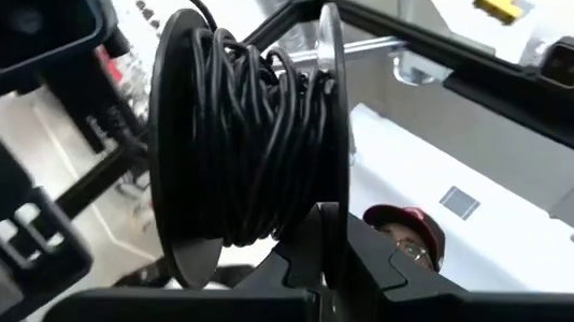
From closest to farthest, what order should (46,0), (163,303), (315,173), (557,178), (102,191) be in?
(163,303), (315,173), (46,0), (102,191), (557,178)

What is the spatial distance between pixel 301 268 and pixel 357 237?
19 mm

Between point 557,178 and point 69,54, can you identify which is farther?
point 557,178

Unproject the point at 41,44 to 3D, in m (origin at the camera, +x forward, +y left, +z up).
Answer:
(0.127, 0.091, 0.043)

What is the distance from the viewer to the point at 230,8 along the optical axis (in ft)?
11.12

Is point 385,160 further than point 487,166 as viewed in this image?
Yes

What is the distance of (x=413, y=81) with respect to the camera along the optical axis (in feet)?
6.83

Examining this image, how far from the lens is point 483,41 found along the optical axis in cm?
148.3

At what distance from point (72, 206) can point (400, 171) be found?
3.27m

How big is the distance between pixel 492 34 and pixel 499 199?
2077mm

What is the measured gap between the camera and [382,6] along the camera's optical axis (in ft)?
5.89

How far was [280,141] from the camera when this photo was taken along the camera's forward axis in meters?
0.09

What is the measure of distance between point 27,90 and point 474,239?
338.6cm

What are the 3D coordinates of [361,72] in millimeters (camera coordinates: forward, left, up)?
(3431, -738, 876)

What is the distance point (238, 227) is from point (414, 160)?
3.62 metres

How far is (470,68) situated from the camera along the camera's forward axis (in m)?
0.49

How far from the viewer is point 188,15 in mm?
100

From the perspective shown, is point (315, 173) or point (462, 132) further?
point (462, 132)

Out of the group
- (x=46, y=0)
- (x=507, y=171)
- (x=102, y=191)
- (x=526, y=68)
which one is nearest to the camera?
(x=46, y=0)

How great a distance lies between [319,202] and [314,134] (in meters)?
0.02

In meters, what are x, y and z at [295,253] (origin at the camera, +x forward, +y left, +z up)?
(0.070, -0.002, -0.019)

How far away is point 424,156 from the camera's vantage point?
3474 mm

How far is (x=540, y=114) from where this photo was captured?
44.0 centimetres
